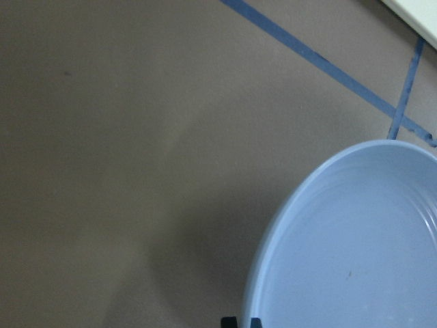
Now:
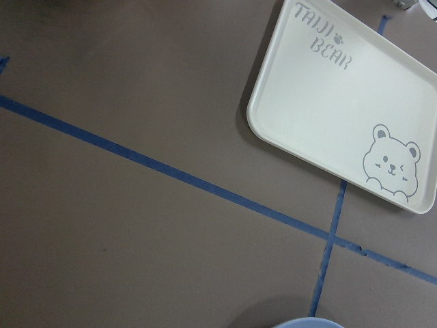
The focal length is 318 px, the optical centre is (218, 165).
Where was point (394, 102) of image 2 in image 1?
out of view
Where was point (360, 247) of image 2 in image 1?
[430, 135]
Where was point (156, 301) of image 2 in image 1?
[153, 166]
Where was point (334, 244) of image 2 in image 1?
[401, 126]
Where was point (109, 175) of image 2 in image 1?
out of view
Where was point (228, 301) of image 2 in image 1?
[261, 182]
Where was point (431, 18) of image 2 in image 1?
out of view
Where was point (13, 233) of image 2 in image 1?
out of view
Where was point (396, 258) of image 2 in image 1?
out of view
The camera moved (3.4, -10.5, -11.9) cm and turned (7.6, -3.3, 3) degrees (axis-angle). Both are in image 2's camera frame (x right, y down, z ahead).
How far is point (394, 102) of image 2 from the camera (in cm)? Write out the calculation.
Match in image 1: out of view, so can't triangulate
Depth by eye ≈ 45.9 cm
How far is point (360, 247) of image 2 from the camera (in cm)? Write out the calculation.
Match in image 1: (430, 135)
Lens distortion: small
With the camera's turn undone = (430, 135) rotated by (-7.6, 3.3, -3) degrees = (455, 165)
Disparity in x = 455 - 360 = 95 px
Pixels from centre = 455 - 218 = 237 px
Depth = (focal length × move right - pixels from centre × move ahead) / disparity = (318 × 3.4 - 237 × (-11.9)) / 95 = (1081.2 - (-2820.3)) / 95 = 3901.5 / 95 = 41.1 cm
